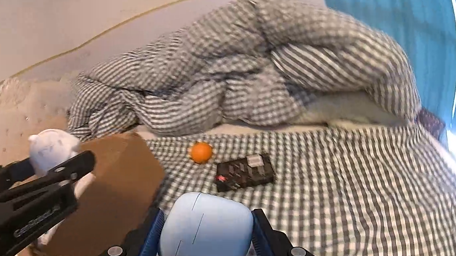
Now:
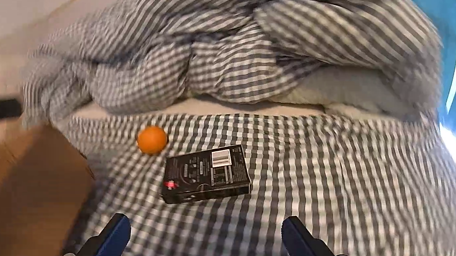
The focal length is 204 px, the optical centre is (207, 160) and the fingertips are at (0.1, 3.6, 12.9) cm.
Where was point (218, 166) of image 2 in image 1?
[254, 166]
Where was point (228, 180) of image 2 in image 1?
[262, 174]
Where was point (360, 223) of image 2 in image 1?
[353, 196]
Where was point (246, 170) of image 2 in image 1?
[273, 168]
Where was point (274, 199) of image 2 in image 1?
[292, 184]
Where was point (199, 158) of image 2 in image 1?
[239, 162]
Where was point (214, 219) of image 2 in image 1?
[253, 198]
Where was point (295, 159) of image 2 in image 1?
[306, 160]
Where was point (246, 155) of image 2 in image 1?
[272, 160]
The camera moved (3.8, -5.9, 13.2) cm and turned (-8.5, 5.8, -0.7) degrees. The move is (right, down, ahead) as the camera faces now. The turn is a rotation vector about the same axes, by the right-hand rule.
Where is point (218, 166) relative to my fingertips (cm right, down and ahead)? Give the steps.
Match in image 1: (254, 166)
Lens distortion: small
Without the rotation = (254, 166) rotated by (8.5, -5.8, 0.7) degrees = (233, 136)
Parallax in y = 136 − 166 = -30 px
Pixels from centre = 136 − 160 = -24 px
Depth = (focal length × move down − pixels from centre × move ahead) ÷ parallax = (204 × (-5.9) − (-24) × 13.2) ÷ (-30) = (-1203.6 − (-316.8)) ÷ (-30) = -886.8 ÷ (-30) = 29.6 cm
Right of the camera = (x − centre x) × depth ÷ focal length = (218 − 207) × 29.6 ÷ 204 = 1.6 cm
Down from the camera = (y − centre y) × depth ÷ focal length = (166 − 160) × 29.6 ÷ 204 = 0.9 cm
Offset = (right, down, depth) − fingertips = (1.6, 0.9, 29.6) − (0.1, 3.6, 12.9) = (1.5, -2.7, 16.7) cm
If I closed now, would that point be between the fingertips? no
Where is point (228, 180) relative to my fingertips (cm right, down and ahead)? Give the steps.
Match in image 1: (262, 174)
Lens distortion: small
Without the rotation = (262, 174) rotated by (8.5, -5.8, 0.7) degrees = (240, 144)
Parallax in y = 144 − 180 = -36 px
Pixels from centre = 144 − 160 = -16 px
Depth = (focal length × move down − pixels from centre × move ahead) ÷ parallax = (204 × (-5.9) − (-16) × 13.2) ÷ (-36) = (-1203.6 − (-211.2)) ÷ (-36) = -992.4 ÷ (-36) = 27.6 cm
Right of the camera = (x − centre x) × depth ÷ focal length = (228 − 207) × 27.6 ÷ 204 = 2.8 cm
Down from the camera = (y − centre y) × depth ÷ focal length = (180 − 160) × 27.6 ÷ 204 = 2.7 cm
Offset = (right, down, depth) − fingertips = (2.8, 2.7, 27.6) − (0.1, 3.6, 12.9) = (2.7, -0.9, 14.7) cm
If I closed now, would that point be between the fingertips? no
